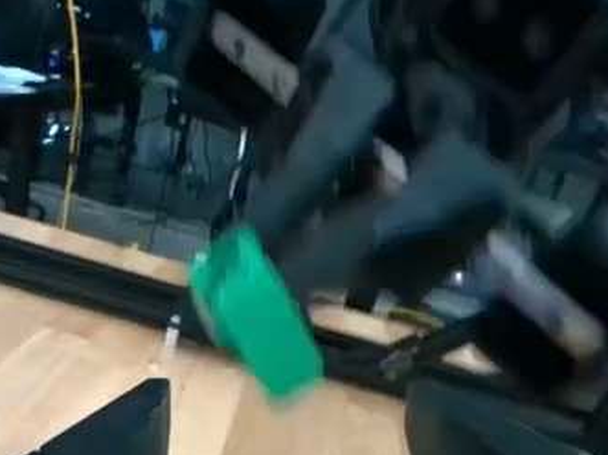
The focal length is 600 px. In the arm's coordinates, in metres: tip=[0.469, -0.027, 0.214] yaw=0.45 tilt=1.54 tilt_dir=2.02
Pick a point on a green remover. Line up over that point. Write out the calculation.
Green remover: pixel (252, 316)
Going straight down, the gripper lands: below the image
Gap right in the image ≈ -0.005 m
Gap up in the image ≈ 0.042 m
Image right, in the arm's axes = (cos(yaw), sin(yaw)) = (cos(0.45), sin(0.45)) = (0.900, 0.435)
Image up, in the arm's axes = (-sin(yaw), cos(yaw)) = (-0.435, 0.900)
Move = gap right × image right + gap up × image up = -0.005 × (0.900, 0.435) + 0.042 × (-0.435, 0.900) = (-0.023, 0.036) m
New position = tip + move = (0.469, -0.027) + (-0.023, 0.036) = (0.446, 0.009) m
Distance to move = √((-0.023)² + 0.036²) = 0.043 m
Lined up before the move (within 0.02 m)? 0.043 ≥ 0.02, so no
